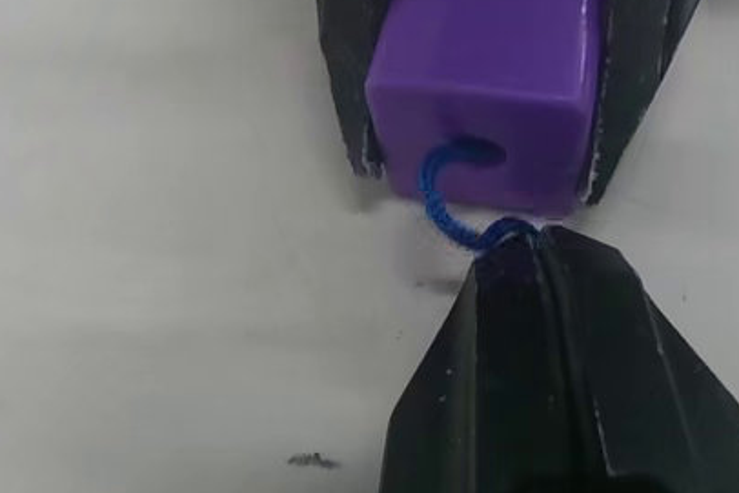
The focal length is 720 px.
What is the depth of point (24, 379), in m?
0.10
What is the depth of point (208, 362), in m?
0.10
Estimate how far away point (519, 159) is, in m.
0.10
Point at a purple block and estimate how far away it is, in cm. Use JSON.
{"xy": [488, 44], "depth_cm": 9.3}
